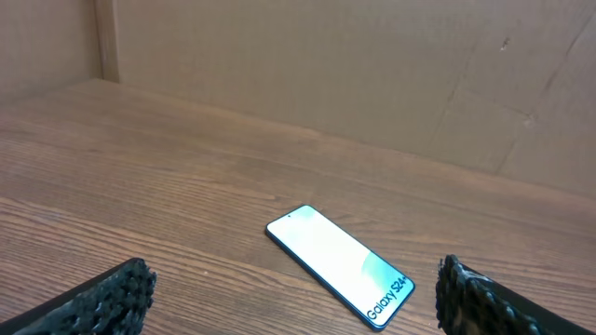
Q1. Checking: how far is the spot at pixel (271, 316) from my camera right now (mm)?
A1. approx. 260 millimeters

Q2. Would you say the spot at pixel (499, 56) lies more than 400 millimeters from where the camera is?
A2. yes

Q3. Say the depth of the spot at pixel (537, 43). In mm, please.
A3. approx. 490 millimeters

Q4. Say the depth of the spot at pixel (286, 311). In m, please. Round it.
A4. approx. 0.27 meters

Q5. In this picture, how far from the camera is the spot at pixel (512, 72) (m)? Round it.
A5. approx. 0.52 meters

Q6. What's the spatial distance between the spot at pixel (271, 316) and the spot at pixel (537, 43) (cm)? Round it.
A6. approx. 58 centimeters

